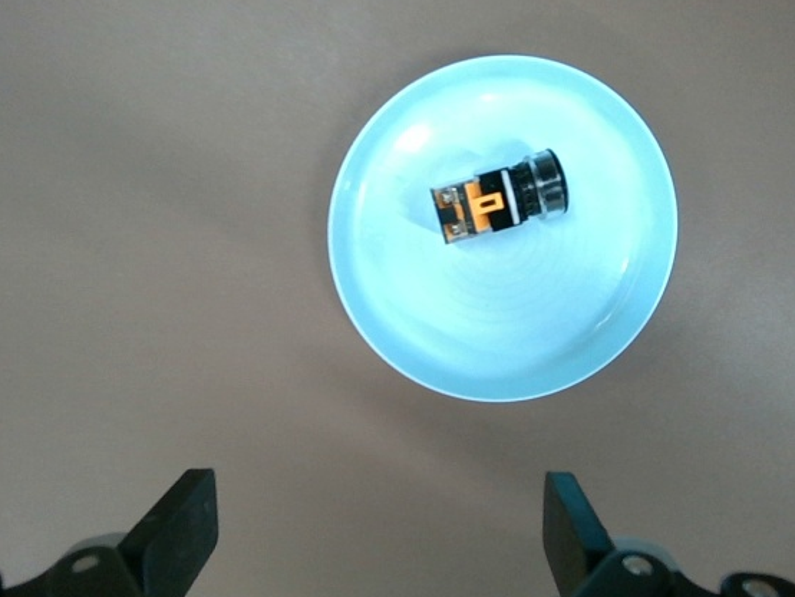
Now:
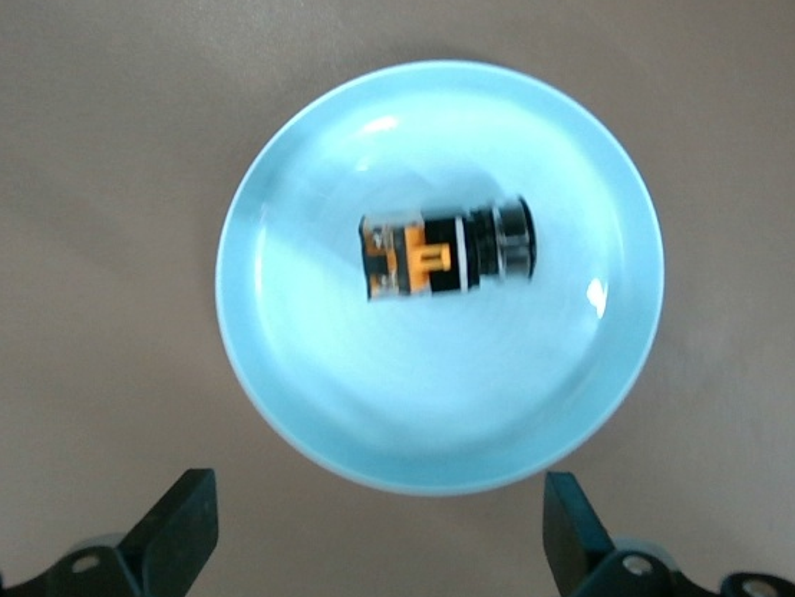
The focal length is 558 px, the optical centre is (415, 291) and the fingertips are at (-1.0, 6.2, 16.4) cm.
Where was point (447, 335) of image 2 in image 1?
[509, 270]
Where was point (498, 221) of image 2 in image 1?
[535, 170]
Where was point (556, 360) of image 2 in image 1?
[597, 285]
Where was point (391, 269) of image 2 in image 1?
[459, 217]
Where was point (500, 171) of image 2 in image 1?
[530, 136]
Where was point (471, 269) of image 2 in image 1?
[519, 207]
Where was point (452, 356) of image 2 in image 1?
[517, 287]
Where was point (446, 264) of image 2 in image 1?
[500, 206]
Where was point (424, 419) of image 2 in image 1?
[501, 343]
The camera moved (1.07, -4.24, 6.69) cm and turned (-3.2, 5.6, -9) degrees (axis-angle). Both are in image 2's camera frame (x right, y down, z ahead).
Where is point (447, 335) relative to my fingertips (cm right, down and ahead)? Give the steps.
Same point in image 1: (509, 270)
Lens distortion: small
With the camera's turn undone = (509, 270) rotated by (3.2, -5.6, 9) degrees = (459, 250)
Disparity in y = 250 − 335 = -85 px
Pixels from centre = 250 − 291 = -41 px
Depth = (focal length × move down − pixels from centre × move ahead) / disparity = (558 × (-4.24) − (-41) × 6.69) / (-85) = (-2365.92 − (-274.29)) / (-85) = -2091.63 / (-85) = 24.6 cm
Right of the camera = (x − centre x) × depth / focal length = (447 − 415) × 24.6 / 558 = 1.4 cm
Down from the camera = (y − centre y) × depth / focal length = (335 − 291) × 24.6 / 558 = 1.9 cm
From the fingertips = (right, down, depth) − fingertips = (1.4, 1.9, 24.6) − (-1.0, 6.2, 16.4) = (2.4, -4.3, 8.2) cm
Between the fingers? no
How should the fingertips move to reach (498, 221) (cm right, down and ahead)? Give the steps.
Same point in image 1: (535, 170)
Lens distortion: small
With the camera's turn undone = (535, 170) rotated by (3.2, -5.6, 9) degrees = (500, 156)
Disparity in y = 156 − 221 = -65 px
Pixels from centre = 156 − 291 = -135 px
Depth = (focal length × move down − pixels from centre × move ahead) / disparity = (558 × (-4.24) − (-135) × 6.69) / (-65) = (-2365.92 − (-903.15)) / (-65) = -1462.77 / (-65) = 22.5 cm
Right of the camera = (x − centre x) × depth / focal length = (498 − 415) × 22.5 / 558 = 3.3 cm
Down from the camera = (y − centre y) × depth / focal length = (221 − 291) × 22.5 / 558 = -2.8 cm
From the fingertips = (right, down, depth) − fingertips = (3.3, -2.8, 22.5) − (-1.0, 6.2, 16.4) = (4.3, -9.0, 6.1) cm
Between the fingers? no
